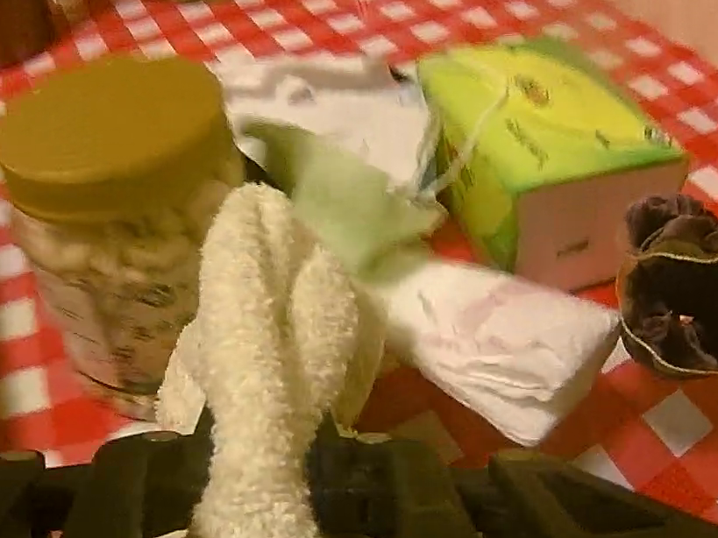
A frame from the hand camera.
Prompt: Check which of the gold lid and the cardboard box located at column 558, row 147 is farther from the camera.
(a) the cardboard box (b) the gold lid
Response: a

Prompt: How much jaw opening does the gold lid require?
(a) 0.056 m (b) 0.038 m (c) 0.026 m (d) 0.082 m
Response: d

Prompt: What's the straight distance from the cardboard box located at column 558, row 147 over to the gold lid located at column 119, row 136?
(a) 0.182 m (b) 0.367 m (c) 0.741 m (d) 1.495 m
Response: a

